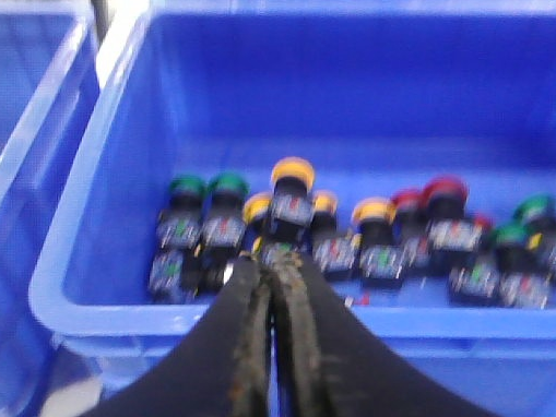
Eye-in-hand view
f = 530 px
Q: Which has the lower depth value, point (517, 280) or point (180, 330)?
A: point (180, 330)
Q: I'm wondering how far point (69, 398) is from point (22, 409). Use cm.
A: 3.0
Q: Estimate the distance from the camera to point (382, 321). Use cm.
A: 25.3
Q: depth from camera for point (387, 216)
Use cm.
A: 47.2
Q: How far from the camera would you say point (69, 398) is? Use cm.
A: 37.9
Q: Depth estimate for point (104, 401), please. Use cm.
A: 6.8
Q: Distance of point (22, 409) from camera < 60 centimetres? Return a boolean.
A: True
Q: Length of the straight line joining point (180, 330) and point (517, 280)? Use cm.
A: 28.8
